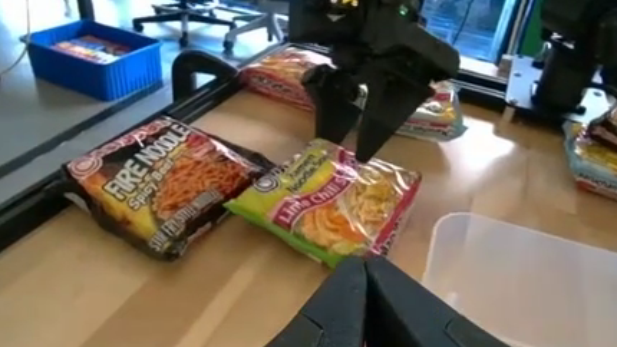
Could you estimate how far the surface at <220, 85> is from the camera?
approx. 53.7 cm
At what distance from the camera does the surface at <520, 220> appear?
approx. 40.6 cm
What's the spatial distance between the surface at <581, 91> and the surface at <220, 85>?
approx. 42.6 cm
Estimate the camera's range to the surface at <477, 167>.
approx. 47.6 cm
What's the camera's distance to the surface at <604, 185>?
approx. 44.0 cm
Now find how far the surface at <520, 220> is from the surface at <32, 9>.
approx. 363.9 cm
